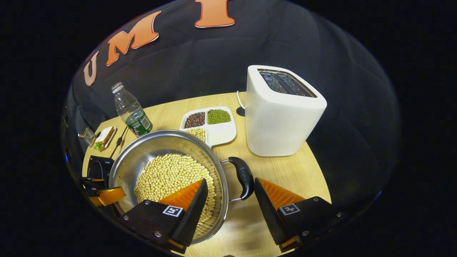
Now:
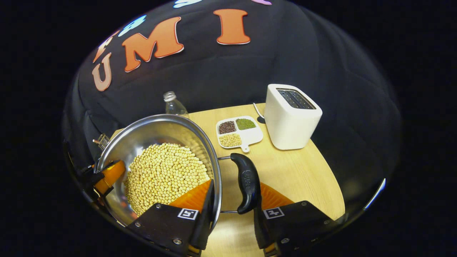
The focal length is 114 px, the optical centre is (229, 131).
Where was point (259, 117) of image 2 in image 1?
[239, 108]
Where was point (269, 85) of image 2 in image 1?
[250, 67]
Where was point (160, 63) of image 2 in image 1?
[136, 53]
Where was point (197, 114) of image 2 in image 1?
[171, 104]
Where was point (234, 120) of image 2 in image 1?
[206, 111]
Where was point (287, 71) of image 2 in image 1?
[280, 56]
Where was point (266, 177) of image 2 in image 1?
hidden
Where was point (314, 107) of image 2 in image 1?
[313, 95]
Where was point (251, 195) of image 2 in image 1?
on the gripper
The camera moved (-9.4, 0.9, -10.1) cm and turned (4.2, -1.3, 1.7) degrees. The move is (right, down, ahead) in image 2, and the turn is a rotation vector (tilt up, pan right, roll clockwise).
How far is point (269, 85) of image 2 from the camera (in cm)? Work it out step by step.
In image 1: (250, 67)
Lens distortion: too large to triangulate
Estimated depth ~ 38.3 cm
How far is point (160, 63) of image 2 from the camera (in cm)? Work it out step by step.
In image 1: (136, 53)
Lens distortion: too large to triangulate
Estimated depth ~ 40.9 cm
